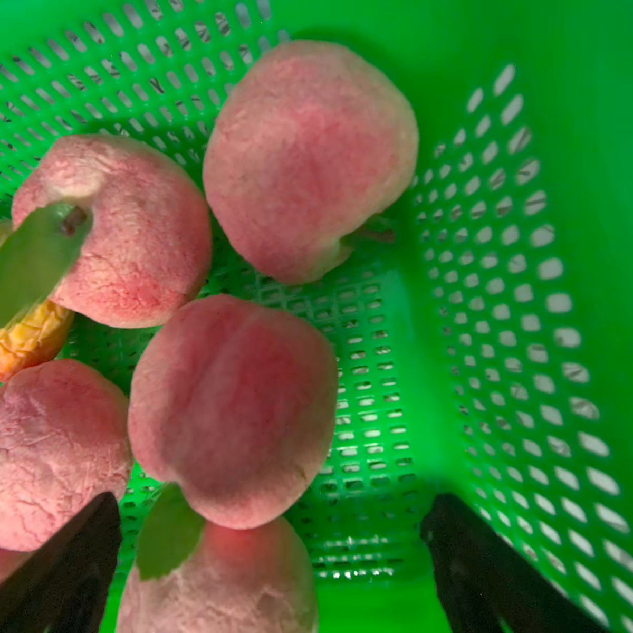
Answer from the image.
I'm aiming for the basket located at [549, 383]: left or right from here?
A: right
B: left
Answer: A: right
Robot, how far are your fingertips from the peach located at [240, 440]?
Answer: 0.021m.
Quick check: fingertips to the basket located at [549, 383], along the approach axis, how far?
A: 0.017m
B: 0.175m
C: 0.037m
D: 0.080m
Answer: A: 0.017m
